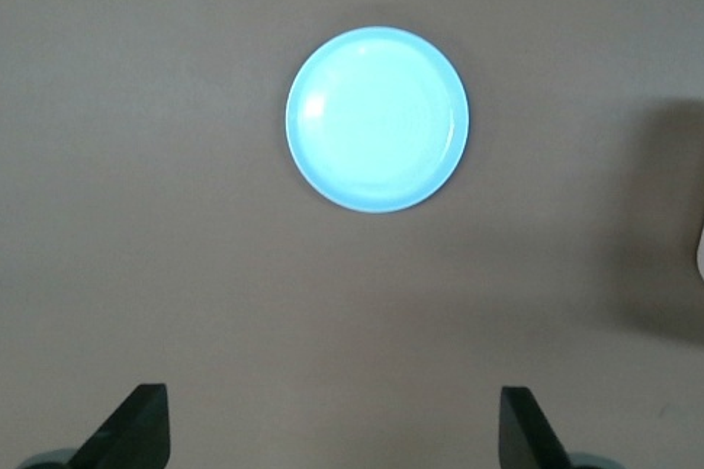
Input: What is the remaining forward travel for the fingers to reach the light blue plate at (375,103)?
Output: The light blue plate at (375,103) is 16.9 in ahead.
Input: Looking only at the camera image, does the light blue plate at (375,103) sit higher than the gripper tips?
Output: Yes.
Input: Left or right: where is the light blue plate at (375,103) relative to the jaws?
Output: I'm going with right.
